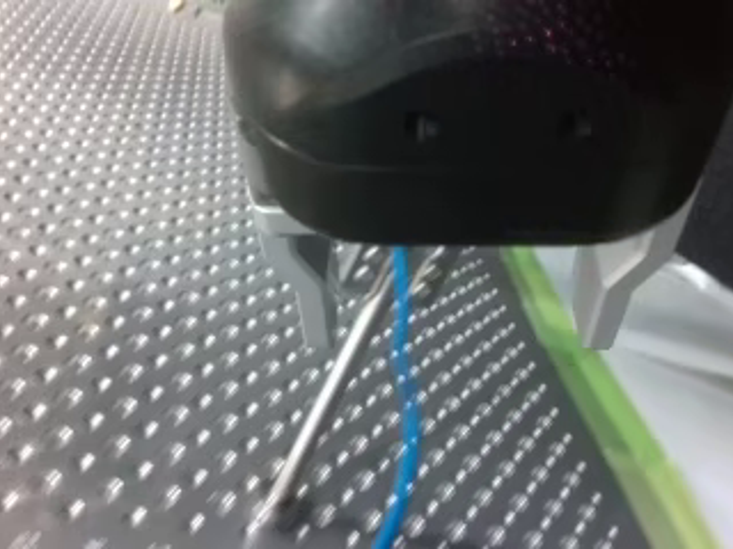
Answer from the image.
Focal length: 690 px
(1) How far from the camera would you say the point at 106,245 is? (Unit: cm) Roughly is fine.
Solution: It's 36 centimeters away.
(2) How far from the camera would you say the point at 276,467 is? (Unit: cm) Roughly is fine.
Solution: It's 28 centimeters away.
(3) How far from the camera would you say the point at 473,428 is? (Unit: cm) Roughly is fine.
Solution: It's 35 centimeters away.
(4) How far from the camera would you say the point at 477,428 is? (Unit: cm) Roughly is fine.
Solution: It's 36 centimeters away.
